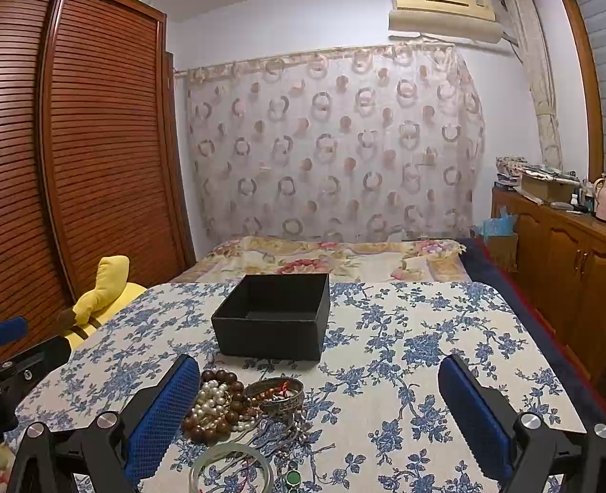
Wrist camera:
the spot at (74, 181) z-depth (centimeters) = 78.0
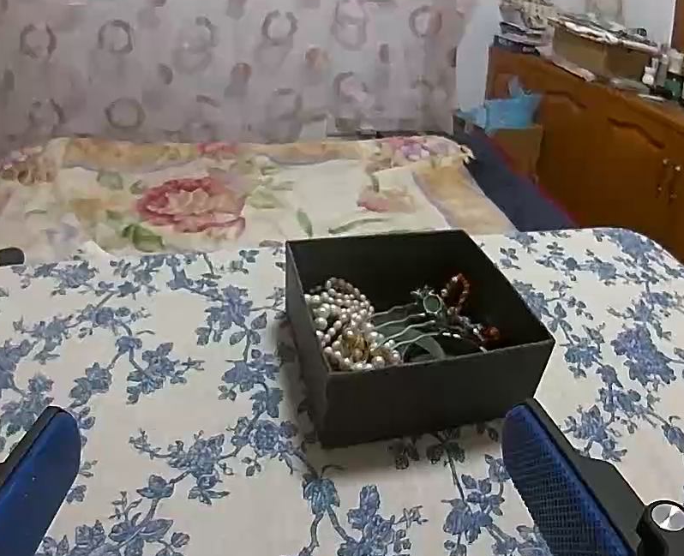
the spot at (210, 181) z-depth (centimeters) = 124.6
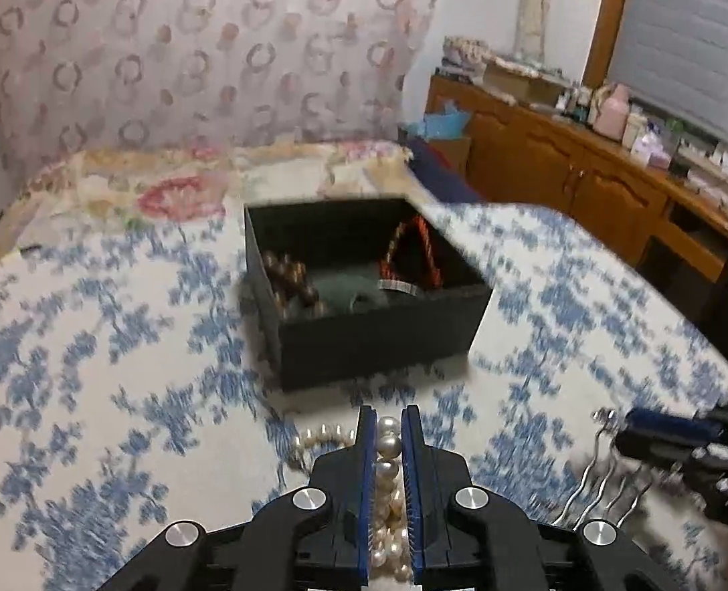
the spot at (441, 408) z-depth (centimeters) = 23.3
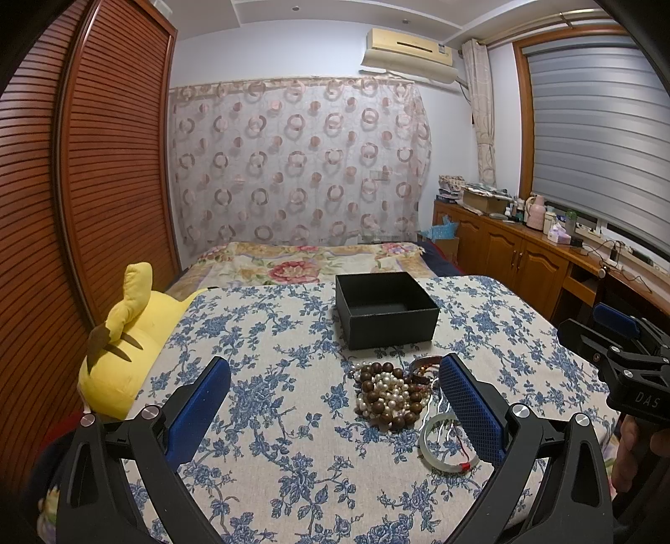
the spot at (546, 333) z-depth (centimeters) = 35.1
